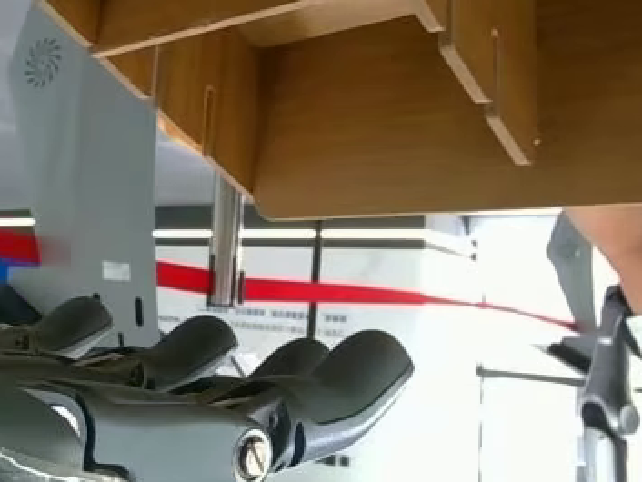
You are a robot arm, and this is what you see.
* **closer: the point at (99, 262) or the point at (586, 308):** The point at (99, 262).
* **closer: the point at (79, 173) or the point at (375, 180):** The point at (375, 180).
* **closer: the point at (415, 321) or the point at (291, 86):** The point at (291, 86).
